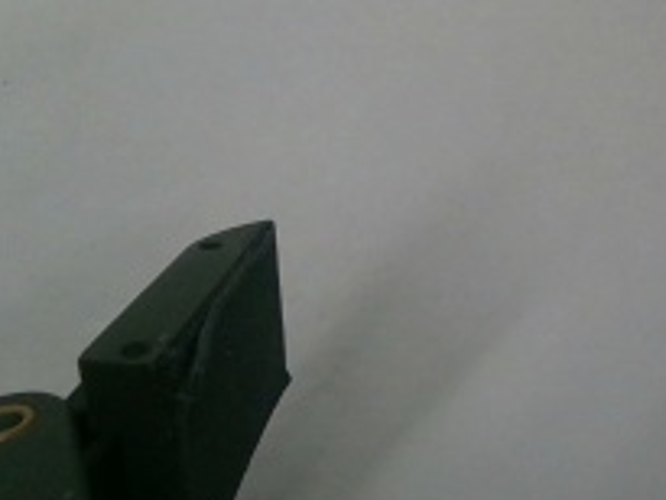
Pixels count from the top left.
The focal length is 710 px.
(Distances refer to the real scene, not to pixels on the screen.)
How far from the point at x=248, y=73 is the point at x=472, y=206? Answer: 5.9 centimeters
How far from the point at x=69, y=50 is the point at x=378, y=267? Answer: 8.1 centimeters
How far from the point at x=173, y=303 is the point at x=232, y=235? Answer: 1.9 centimeters
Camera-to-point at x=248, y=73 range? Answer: 16.4 centimeters
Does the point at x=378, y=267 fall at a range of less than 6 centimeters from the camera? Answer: No
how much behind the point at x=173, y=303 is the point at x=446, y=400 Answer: 6.2 centimeters
